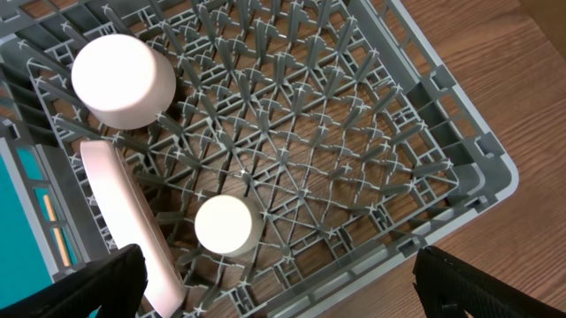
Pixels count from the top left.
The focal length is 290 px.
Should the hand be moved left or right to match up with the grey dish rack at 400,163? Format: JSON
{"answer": "right"}
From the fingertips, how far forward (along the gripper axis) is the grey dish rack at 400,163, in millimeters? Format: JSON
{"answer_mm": 279}
